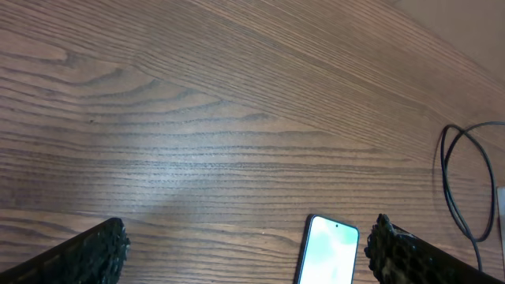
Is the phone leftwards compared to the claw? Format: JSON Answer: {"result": false}
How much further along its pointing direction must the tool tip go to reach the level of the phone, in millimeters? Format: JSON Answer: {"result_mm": 125}
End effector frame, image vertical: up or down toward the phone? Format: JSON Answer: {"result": "down"}
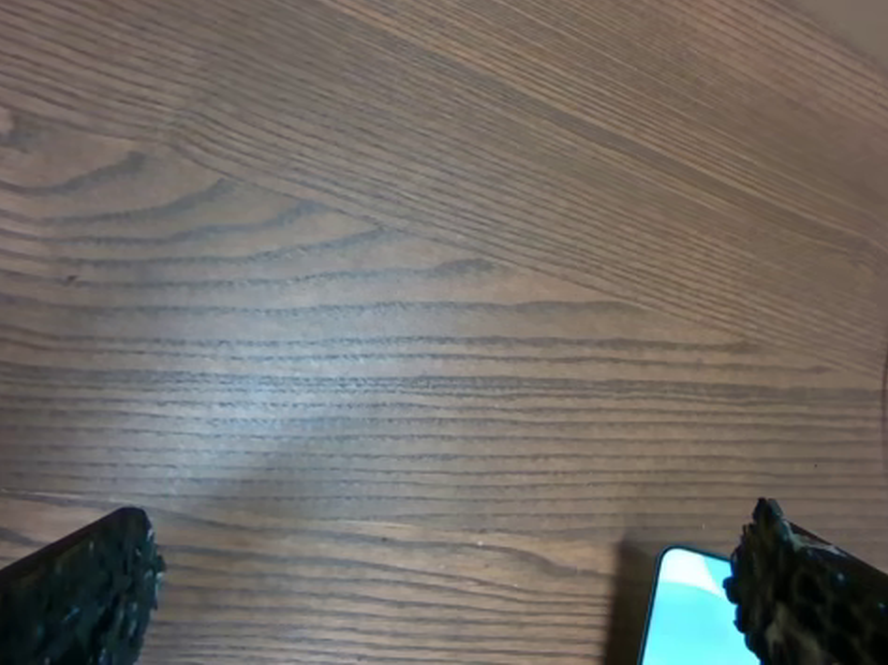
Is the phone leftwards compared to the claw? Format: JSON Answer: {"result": false}
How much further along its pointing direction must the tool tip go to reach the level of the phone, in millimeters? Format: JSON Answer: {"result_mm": 127}
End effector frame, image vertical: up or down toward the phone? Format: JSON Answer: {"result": "down"}
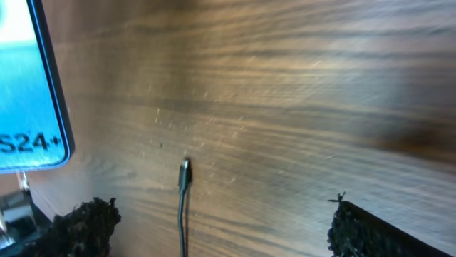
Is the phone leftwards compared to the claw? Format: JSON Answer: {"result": true}
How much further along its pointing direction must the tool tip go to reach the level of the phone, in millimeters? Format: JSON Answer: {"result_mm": 19}
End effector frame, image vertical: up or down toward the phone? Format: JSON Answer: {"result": "up"}
